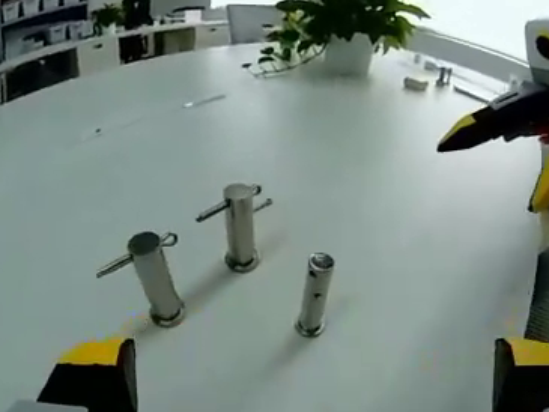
With point <316, 411> set to zero depth, point <251, 14> sits at 1389 millimetres.
The camera is separated from point <45, 269> by 219 millimetres.
The depth of point <528, 57> is 193 millimetres.
